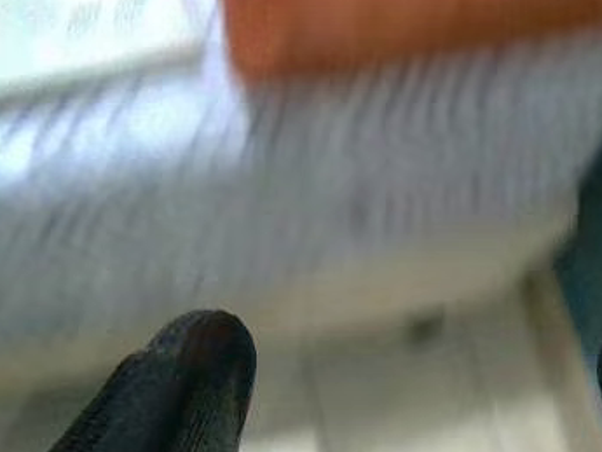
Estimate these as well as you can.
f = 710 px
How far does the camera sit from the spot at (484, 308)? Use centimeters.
81.0 cm
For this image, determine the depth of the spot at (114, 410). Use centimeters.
7.2 cm
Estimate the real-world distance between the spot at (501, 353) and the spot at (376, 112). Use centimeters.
46.0 cm
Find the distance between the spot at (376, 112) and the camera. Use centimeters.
42.9 cm
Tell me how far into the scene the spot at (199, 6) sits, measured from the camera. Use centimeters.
37.7 cm
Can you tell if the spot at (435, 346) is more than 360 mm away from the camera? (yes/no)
Yes
